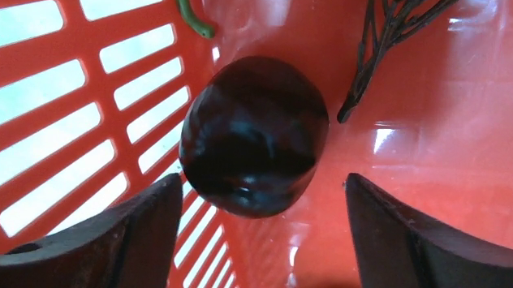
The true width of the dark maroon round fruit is six centimetres.
